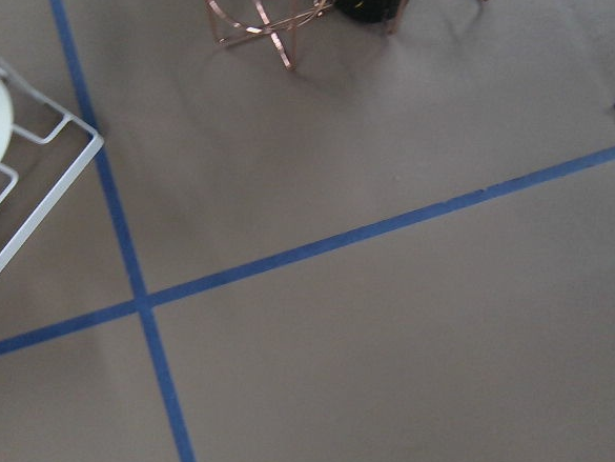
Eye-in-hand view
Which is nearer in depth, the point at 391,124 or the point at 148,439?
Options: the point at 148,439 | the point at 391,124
the point at 148,439
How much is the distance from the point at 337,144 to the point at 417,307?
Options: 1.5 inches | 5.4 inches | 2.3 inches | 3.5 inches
5.4 inches
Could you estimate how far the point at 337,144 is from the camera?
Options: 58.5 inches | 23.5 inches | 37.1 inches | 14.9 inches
14.9 inches
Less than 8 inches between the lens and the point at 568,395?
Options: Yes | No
No
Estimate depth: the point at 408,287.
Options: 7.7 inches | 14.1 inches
14.1 inches
